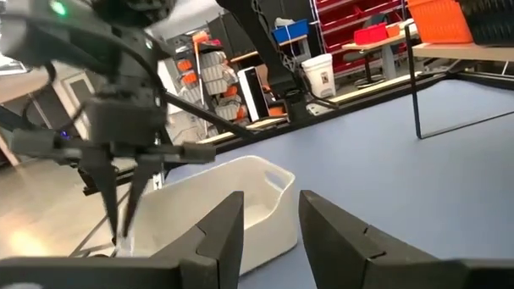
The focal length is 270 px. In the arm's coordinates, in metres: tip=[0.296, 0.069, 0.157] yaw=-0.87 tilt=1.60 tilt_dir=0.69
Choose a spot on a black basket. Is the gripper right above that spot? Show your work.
Black basket: pixel (489, 13)
Going straight down, the gripper lands: below the image
Offset right in the image ~ 0.236 m
Offset up in the image ~ 0.185 m
Image right, in the arm's axes = (cos(yaw), sin(yaw)) = (cos(-0.87), sin(-0.87)) = (0.645, -0.764)
Image up, in the arm's axes = (-sin(yaw), cos(yaw)) = (0.764, 0.645)
Move = offset right * image right + offset up * image up = 0.236 * (0.645, -0.764) + 0.185 * (0.764, 0.645) = (0.294, -0.061) m
Target = tip + move = (0.296, 0.069) + (0.294, -0.061) = (0.590, 0.008) m
Distance to move = sqrt(0.294**2 + (-0.061)**2) = 0.300 m
Lined up (within 0.02 m)? 0.300 >= 0.02, so no
